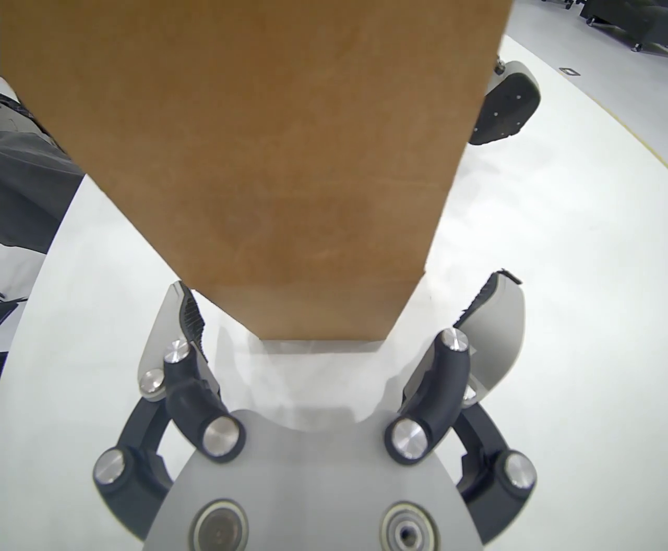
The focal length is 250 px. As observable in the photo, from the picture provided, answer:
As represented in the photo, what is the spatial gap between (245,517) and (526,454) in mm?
151

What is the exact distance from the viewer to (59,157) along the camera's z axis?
0.41m

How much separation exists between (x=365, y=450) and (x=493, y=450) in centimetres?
4.2

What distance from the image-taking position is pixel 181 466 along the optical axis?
13.2cm

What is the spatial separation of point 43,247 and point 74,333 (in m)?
0.38

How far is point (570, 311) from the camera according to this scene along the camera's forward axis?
0.15m

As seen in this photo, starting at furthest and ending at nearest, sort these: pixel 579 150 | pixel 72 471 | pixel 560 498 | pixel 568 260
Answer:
pixel 579 150 → pixel 568 260 → pixel 72 471 → pixel 560 498

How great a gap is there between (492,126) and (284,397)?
0.798 ft

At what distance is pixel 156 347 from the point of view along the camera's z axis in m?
0.09

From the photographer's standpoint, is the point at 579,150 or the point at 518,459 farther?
the point at 579,150

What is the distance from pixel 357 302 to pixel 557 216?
204 mm

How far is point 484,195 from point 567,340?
123 mm

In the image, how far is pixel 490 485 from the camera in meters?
0.06

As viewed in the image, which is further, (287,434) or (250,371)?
(250,371)

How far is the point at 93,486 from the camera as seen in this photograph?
0.13m

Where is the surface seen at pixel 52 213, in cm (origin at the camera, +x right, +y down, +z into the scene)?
(-44.1, -9.0, 38.9)

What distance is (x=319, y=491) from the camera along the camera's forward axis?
1.97 inches

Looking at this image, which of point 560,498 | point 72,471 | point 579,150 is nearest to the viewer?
point 560,498

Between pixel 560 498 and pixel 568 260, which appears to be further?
pixel 568 260

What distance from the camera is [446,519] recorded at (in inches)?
1.75

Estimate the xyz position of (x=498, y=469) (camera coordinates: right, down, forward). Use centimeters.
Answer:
(4.6, 5.2, 6.0)

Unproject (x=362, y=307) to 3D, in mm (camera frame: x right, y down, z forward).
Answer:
(17, 17, 106)

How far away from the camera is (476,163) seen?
222 millimetres
